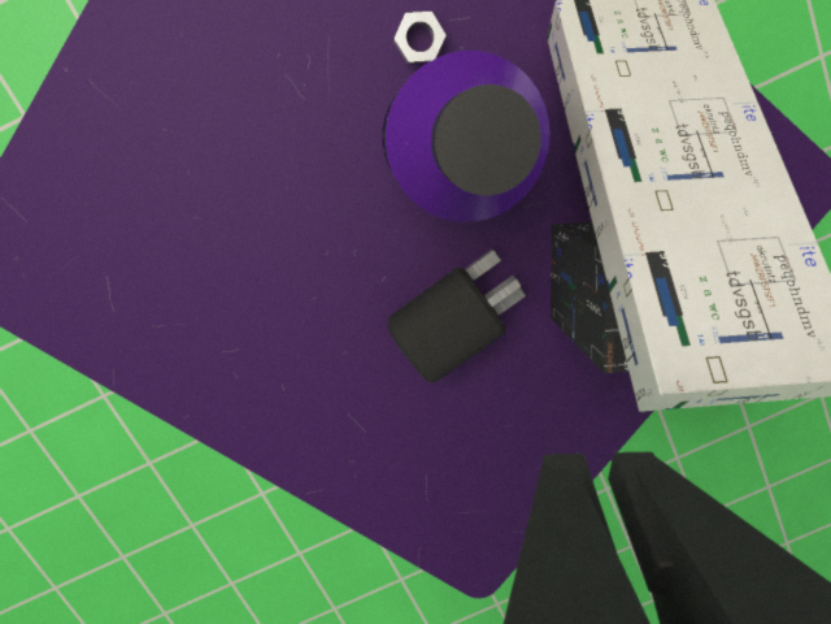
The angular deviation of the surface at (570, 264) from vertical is 0°.
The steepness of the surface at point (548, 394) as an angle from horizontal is 0°.
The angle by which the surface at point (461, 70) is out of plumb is 32°.
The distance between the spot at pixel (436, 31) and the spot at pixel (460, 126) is 4.6 in.
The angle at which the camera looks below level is 73°.
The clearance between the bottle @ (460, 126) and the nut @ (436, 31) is 0.2 in.
